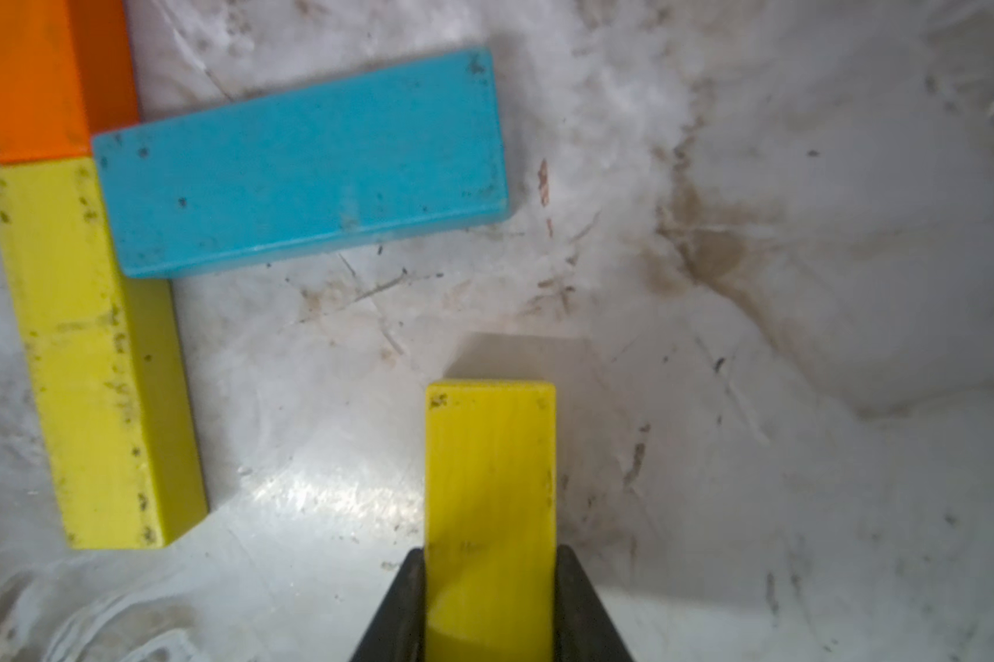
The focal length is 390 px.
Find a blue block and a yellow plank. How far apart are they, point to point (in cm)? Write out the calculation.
Blue block: pixel (365, 158), depth ≈ 8.1 cm
Yellow plank: pixel (98, 330), depth ≈ 9.2 cm
Difference across the image ≈ 7.5 cm
Depth difference = 9.2 − 8.1 = 1.1 cm
Distance = √(difference across the image² + depth difference²) = √(7.5² + 1.1²) = 7.6 cm
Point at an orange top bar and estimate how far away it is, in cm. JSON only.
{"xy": [43, 52], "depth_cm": 8.4}
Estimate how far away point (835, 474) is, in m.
0.10
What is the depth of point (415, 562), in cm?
8.6
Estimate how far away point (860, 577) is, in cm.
9.8
